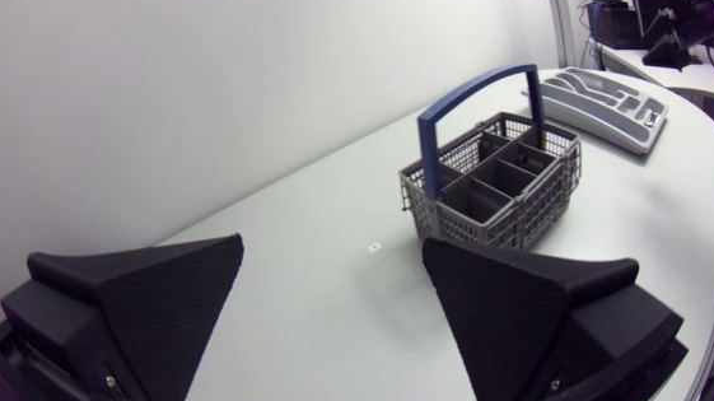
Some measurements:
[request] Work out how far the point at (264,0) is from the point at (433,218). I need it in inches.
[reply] 23.6 in
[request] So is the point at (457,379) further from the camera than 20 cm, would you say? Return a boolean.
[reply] true
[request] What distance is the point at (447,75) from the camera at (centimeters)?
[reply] 83.2 cm
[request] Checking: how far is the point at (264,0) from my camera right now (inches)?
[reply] 20.6 in
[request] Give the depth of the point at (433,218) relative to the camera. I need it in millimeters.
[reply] 315 mm
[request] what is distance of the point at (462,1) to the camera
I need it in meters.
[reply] 0.744 m
